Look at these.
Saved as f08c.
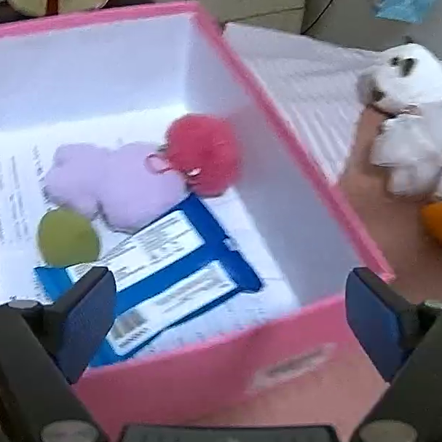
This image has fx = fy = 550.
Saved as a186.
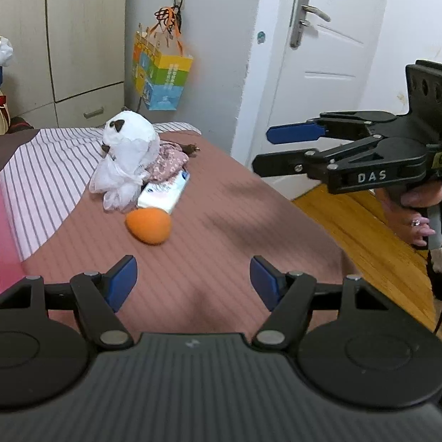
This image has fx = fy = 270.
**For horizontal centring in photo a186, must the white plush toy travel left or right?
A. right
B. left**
A

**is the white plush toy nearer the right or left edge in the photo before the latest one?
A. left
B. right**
B

